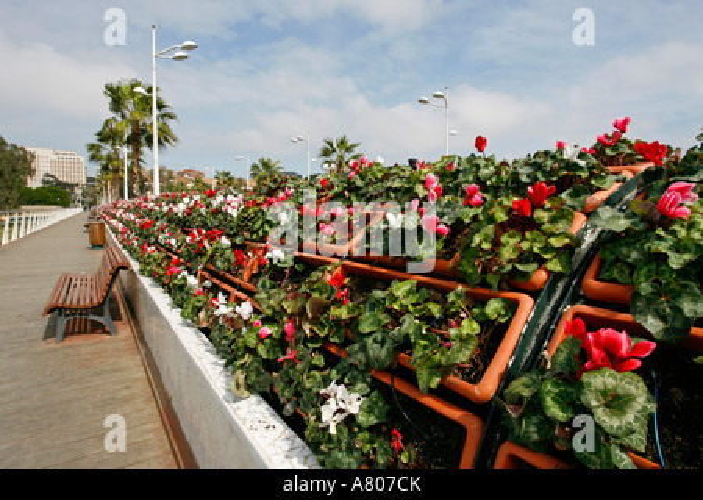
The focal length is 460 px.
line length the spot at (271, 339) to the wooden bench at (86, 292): 3.28 m.
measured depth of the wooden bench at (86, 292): 4.29 m.
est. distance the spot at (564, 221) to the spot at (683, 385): 0.46 m.
